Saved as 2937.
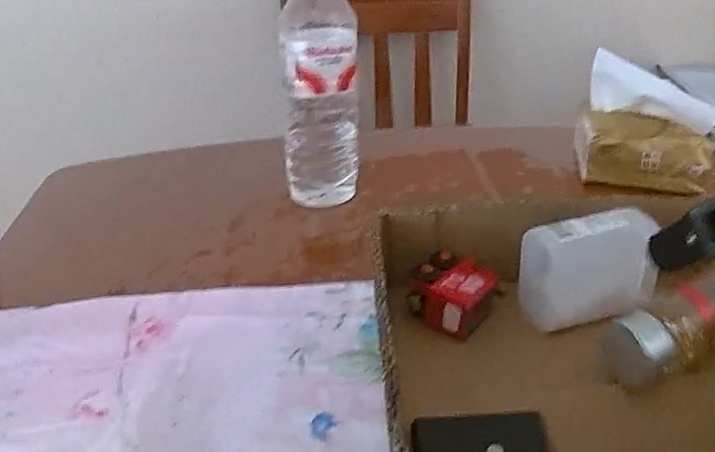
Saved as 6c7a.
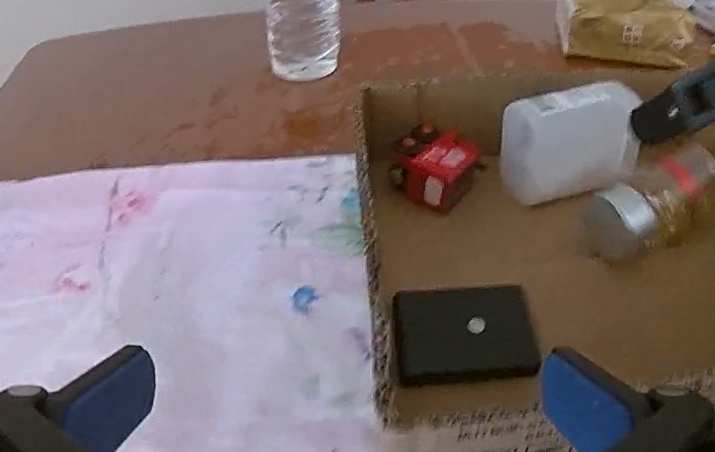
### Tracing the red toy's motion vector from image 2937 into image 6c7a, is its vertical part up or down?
Up

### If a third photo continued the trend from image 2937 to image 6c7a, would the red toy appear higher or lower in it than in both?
Higher

